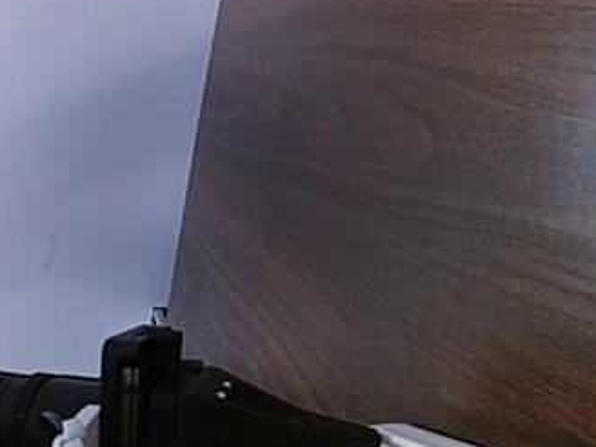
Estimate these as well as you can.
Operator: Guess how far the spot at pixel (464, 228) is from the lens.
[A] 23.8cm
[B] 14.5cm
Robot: [A] 23.8cm
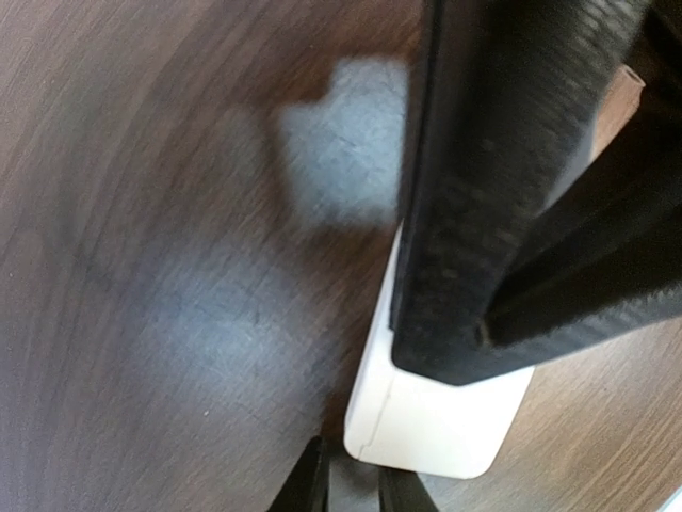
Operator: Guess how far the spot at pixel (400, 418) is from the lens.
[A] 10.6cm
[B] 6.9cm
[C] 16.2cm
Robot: [B] 6.9cm
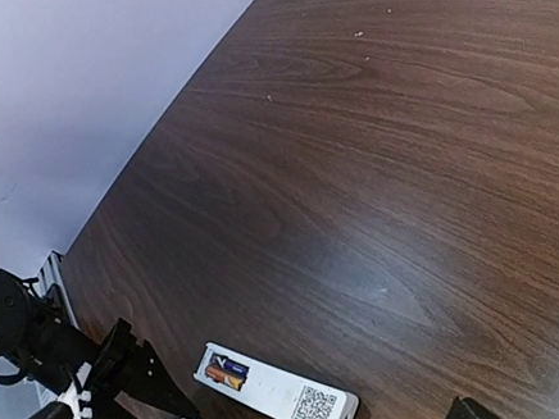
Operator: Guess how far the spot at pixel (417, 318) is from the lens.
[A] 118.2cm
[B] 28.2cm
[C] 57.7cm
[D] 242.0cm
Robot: [B] 28.2cm
